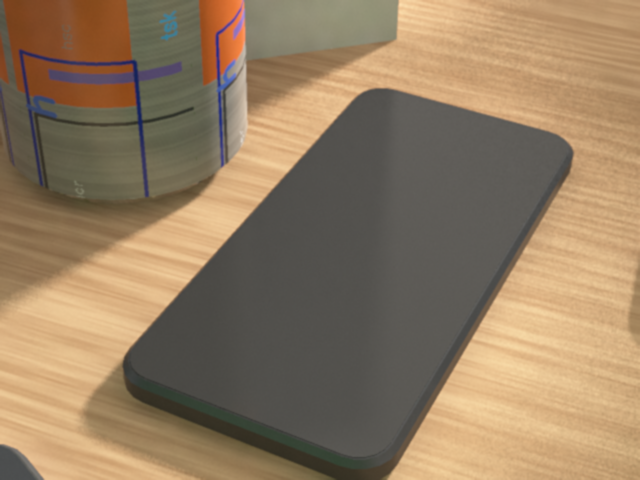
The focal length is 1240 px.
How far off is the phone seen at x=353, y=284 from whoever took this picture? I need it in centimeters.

It's 32.4 cm away.

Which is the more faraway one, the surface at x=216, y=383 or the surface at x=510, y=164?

The surface at x=510, y=164, it's more distant.

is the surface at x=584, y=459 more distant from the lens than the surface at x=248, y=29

No.

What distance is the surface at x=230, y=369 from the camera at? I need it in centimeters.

Depth: 29.9 cm.

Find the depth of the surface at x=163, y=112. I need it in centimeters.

It's 34.1 cm away.

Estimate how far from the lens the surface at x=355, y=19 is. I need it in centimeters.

Looks like 43.1 cm.

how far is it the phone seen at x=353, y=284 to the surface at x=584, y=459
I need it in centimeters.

Straight line: 7.5 cm.

